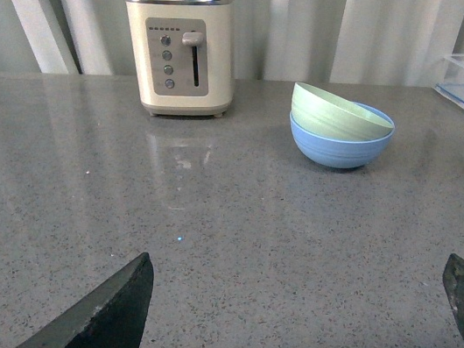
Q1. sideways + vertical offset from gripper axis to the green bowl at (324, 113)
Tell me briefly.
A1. Go 6.2 cm to the right and 5.1 cm down.

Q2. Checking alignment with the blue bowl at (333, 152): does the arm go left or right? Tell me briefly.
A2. Right, no doubt.

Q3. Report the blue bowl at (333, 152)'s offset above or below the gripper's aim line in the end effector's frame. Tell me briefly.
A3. Go 9.6 cm down.

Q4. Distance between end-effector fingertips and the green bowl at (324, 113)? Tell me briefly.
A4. It measures 32.1 cm.

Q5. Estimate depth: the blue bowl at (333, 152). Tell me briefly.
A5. I'd estimate 41.3 cm.

